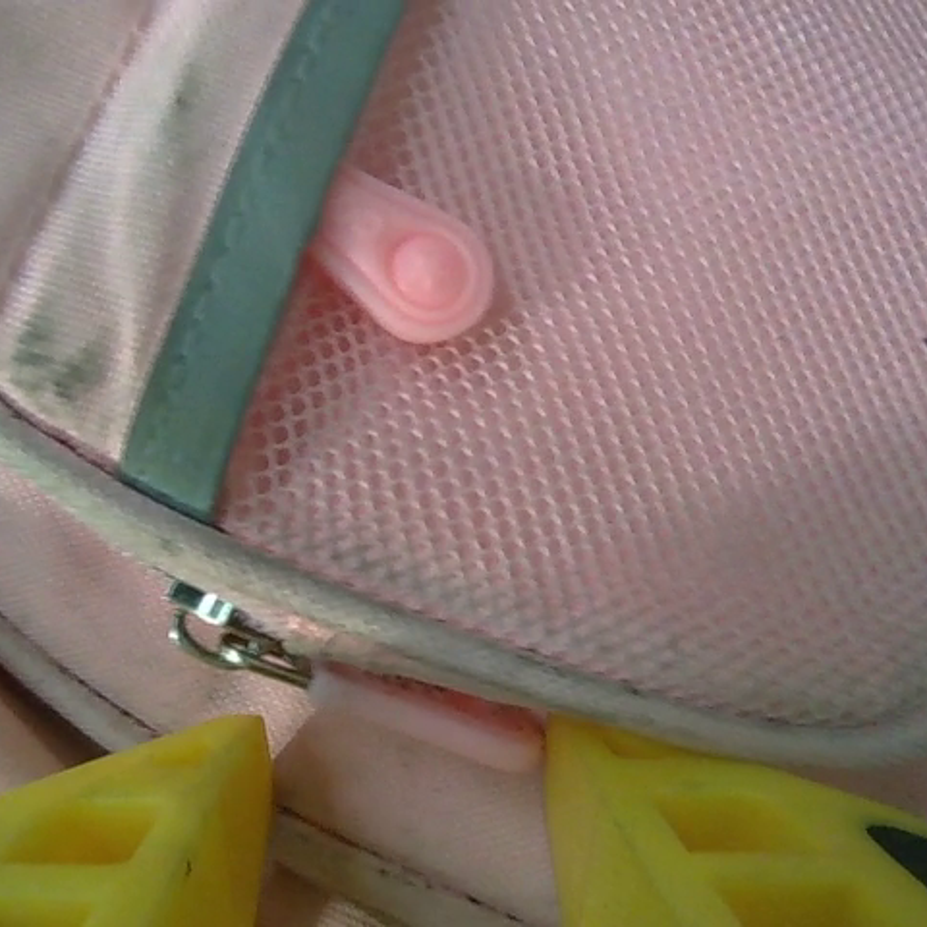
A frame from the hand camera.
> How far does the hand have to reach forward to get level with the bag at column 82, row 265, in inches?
Approximately 0.9 in.
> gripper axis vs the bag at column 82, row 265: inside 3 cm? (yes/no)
No.
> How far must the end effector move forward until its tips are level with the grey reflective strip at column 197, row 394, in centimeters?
Approximately 0.7 cm.
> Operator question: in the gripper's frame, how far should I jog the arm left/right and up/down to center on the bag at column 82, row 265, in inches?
1.5 in to the left and 2.1 in up.
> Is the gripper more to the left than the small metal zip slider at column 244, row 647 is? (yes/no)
No.
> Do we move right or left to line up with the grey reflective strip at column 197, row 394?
Left.
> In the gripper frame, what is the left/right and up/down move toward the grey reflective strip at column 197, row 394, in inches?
0.8 in to the left and 1.7 in up.
